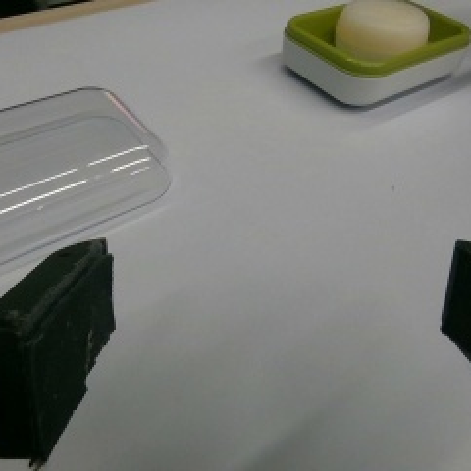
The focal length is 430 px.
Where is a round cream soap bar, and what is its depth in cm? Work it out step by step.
Position in the image: (381, 30)
Endpoints: (336, 30), (428, 30)
Apparent size = 428 − 336 = 92 px
Actual size ≈ 6.7 cm
Depth = focal length × actual size / apparent size = 430 × 6.7 / 92 = 31.3 cm
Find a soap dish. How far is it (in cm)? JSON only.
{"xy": [8, 179], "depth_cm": 22.7}
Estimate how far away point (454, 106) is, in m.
0.321
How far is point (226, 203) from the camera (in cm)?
24.1
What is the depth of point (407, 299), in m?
0.204
